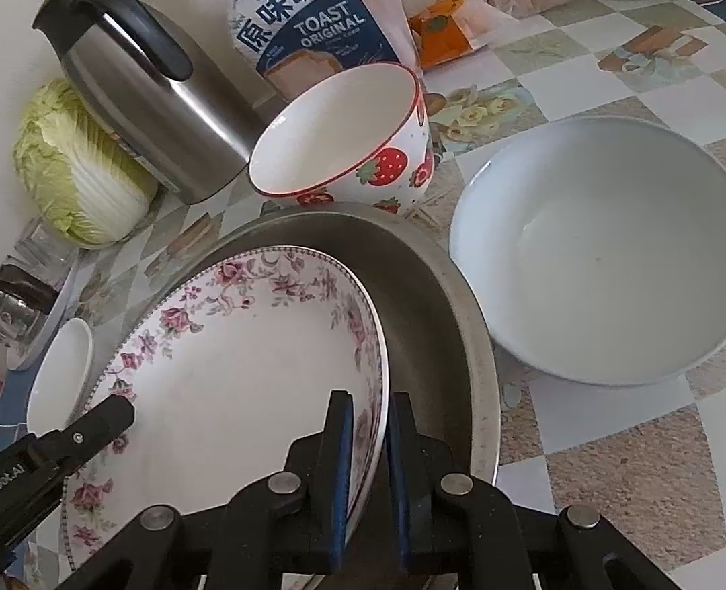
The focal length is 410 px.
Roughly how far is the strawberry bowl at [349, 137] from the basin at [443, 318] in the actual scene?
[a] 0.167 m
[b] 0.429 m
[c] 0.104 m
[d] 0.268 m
a
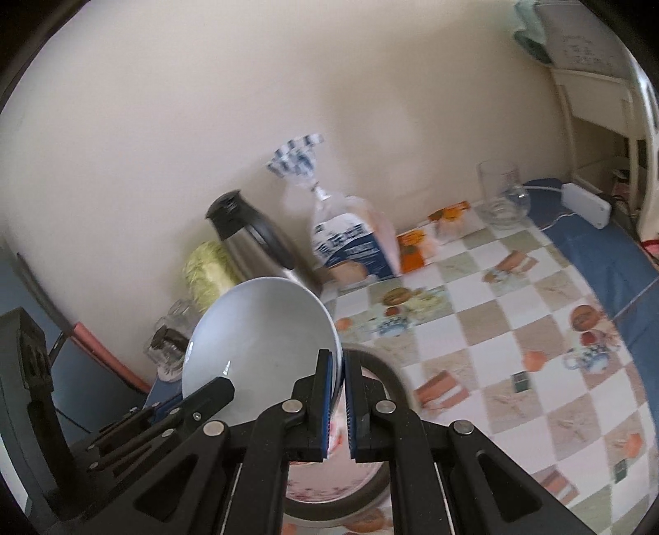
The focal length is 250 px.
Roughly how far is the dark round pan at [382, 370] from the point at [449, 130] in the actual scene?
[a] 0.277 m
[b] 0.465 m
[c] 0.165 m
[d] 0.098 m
b
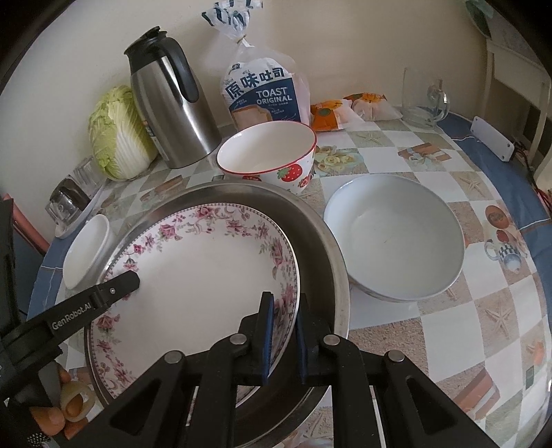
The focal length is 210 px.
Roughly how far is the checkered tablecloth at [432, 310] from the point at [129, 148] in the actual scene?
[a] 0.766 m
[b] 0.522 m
b
